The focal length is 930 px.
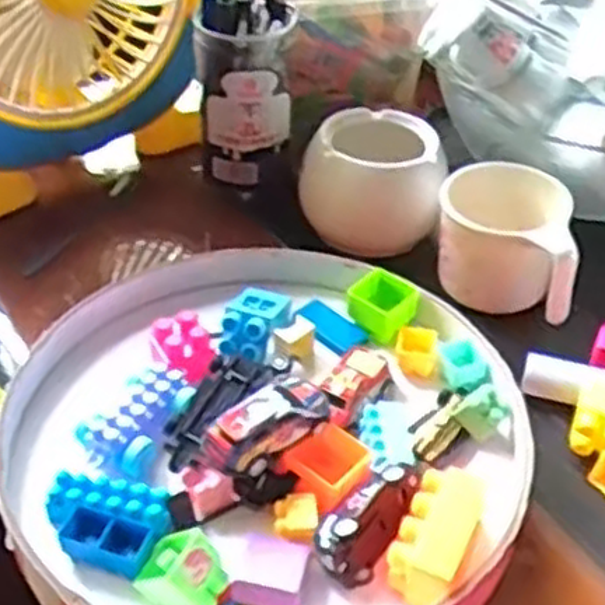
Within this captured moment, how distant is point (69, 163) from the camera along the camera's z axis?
66.7cm

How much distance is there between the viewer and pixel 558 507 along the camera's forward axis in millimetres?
479

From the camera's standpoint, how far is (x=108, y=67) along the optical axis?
0.672 metres

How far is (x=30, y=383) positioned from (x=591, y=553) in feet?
0.954

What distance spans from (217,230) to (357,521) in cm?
33.1

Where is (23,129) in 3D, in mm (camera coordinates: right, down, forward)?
(-192, -119, 625)

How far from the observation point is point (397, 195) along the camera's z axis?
600 mm

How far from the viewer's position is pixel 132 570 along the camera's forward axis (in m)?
0.412

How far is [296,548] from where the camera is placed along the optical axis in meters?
0.419

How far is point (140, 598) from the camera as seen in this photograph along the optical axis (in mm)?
400

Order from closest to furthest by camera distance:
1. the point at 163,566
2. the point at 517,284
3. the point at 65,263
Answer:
1. the point at 163,566
2. the point at 517,284
3. the point at 65,263

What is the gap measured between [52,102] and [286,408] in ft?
0.984

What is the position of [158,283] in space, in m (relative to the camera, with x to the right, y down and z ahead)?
(-0.084, -0.011, 0.542)

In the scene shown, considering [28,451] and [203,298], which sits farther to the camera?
[203,298]

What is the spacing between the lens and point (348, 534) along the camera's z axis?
1.337ft

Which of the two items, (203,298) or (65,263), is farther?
(65,263)

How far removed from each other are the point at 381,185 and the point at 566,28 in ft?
0.645

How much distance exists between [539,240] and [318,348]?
0.143 m

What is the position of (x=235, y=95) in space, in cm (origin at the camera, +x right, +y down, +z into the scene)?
(-4.3, -13.3, 59.5)

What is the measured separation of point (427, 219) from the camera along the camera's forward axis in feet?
2.016

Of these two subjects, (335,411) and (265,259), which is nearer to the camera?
(335,411)

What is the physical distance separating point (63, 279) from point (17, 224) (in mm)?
56

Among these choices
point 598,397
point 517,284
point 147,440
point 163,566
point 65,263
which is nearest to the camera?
point 163,566
